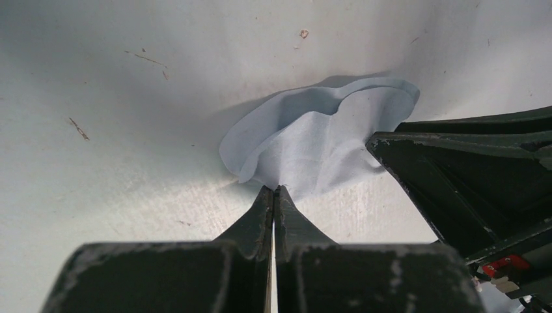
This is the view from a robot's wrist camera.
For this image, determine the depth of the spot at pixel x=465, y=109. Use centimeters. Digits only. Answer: 21.5
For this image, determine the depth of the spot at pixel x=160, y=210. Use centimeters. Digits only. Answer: 14.4
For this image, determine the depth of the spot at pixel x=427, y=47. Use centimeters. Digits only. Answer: 16.8
